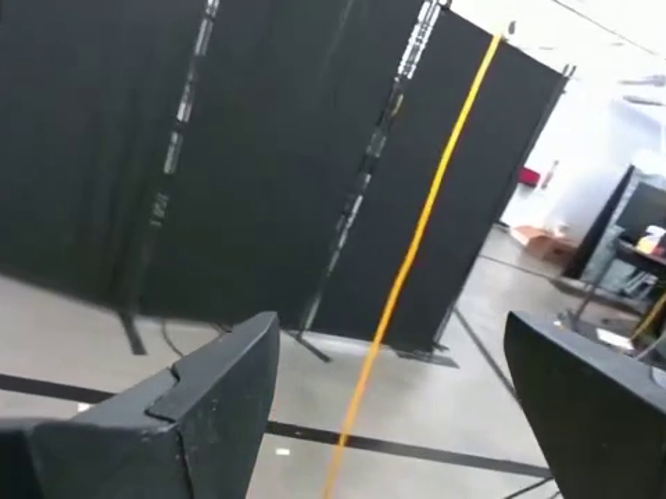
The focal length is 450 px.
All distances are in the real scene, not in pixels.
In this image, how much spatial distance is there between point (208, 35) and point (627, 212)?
4041 mm

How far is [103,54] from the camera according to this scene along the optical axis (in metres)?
1.769

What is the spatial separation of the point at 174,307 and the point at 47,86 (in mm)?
1087

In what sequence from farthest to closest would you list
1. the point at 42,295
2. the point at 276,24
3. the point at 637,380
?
the point at 42,295 → the point at 276,24 → the point at 637,380

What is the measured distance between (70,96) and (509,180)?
2.127 metres

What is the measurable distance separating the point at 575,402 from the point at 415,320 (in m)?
2.710

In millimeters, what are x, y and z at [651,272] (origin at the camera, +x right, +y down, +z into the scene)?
(2838, 204, 3891)

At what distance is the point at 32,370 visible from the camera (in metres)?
1.655

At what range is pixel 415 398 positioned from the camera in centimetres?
240.2

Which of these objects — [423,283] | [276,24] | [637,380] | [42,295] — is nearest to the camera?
[637,380]

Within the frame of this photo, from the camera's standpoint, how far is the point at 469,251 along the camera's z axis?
101.45 inches

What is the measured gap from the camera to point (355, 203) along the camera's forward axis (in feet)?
7.388

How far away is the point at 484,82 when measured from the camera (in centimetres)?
217.7

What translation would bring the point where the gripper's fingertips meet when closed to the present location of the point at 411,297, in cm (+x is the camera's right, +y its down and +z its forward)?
(44.6, 26.1, 251.2)

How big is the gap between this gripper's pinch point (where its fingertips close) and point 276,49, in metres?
1.973

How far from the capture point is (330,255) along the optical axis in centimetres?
235.1

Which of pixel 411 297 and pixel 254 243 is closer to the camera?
pixel 254 243

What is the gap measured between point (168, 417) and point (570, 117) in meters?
5.440

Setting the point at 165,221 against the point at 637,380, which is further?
the point at 165,221

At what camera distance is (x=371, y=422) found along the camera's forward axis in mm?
2106

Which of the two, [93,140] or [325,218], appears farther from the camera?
[325,218]

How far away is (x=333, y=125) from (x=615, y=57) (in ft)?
12.073

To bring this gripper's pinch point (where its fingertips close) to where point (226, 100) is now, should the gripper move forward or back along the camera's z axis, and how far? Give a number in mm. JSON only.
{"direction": "forward", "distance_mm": 1805}

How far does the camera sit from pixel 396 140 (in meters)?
2.178

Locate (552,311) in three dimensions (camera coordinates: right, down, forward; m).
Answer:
(2.248, 0.631, 4.512)

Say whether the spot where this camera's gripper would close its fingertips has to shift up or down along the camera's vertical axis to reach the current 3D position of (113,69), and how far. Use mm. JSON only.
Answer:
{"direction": "up", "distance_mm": 728}

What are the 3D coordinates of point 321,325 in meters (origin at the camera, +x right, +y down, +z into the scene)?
(-0.064, 0.426, 2.538)
